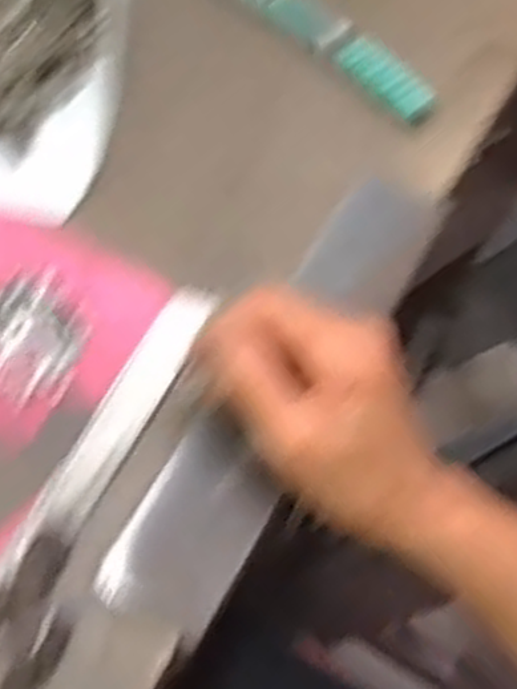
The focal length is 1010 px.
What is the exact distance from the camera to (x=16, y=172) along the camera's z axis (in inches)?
19.32

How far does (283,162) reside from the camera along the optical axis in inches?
20.35

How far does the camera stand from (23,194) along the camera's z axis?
48.4cm

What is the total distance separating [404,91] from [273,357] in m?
0.21

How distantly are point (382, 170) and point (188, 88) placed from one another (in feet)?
0.37

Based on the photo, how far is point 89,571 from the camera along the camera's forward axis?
408 millimetres

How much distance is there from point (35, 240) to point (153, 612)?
17.8 centimetres

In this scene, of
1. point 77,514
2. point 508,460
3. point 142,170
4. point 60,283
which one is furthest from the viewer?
point 508,460

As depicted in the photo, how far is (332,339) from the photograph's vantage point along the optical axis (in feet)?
1.33

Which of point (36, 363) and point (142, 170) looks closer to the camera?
point (36, 363)

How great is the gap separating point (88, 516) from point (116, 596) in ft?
0.11

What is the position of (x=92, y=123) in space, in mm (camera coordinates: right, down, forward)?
(-84, -112, 500)

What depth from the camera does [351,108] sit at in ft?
1.78

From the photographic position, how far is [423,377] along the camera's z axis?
3.969 ft

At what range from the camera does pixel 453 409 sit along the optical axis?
4.172 feet

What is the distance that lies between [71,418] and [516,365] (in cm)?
85.2

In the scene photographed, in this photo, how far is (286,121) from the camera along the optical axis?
535 mm

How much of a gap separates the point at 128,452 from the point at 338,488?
0.292 feet

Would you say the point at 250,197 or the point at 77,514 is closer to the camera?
the point at 77,514

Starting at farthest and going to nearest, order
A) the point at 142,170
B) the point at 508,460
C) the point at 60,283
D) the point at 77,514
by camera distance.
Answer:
the point at 508,460 > the point at 142,170 > the point at 60,283 > the point at 77,514

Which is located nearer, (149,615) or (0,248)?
(149,615)

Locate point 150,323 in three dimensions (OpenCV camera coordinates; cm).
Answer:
(-4.8, -0.9, 45.3)

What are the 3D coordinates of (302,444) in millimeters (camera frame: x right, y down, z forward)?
(17, 39, 405)
